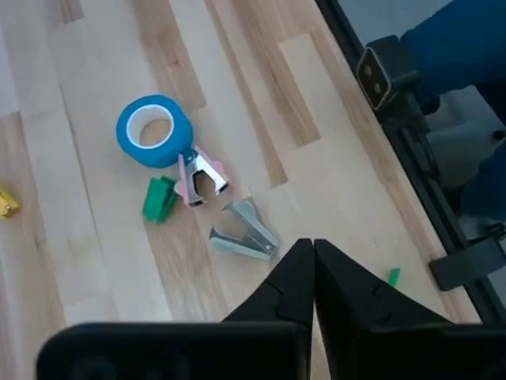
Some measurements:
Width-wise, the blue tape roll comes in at 6.0 cm.
